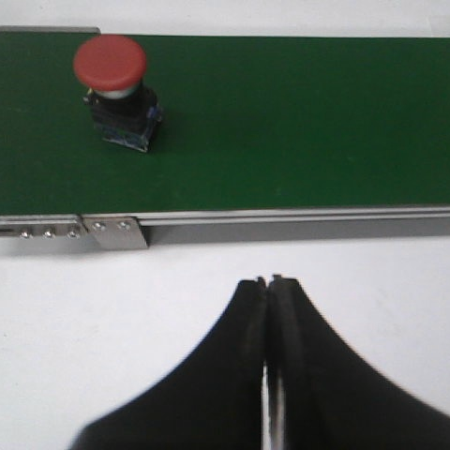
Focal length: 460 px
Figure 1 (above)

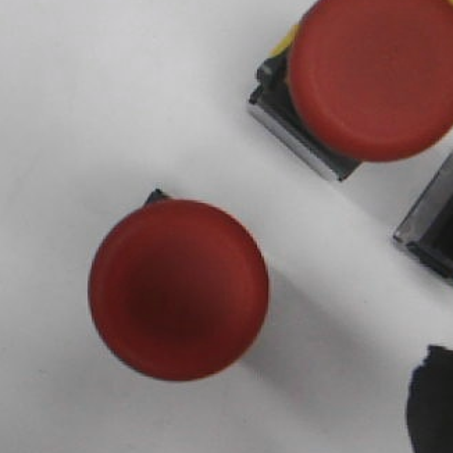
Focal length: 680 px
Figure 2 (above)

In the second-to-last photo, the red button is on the left.
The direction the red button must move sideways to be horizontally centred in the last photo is left.
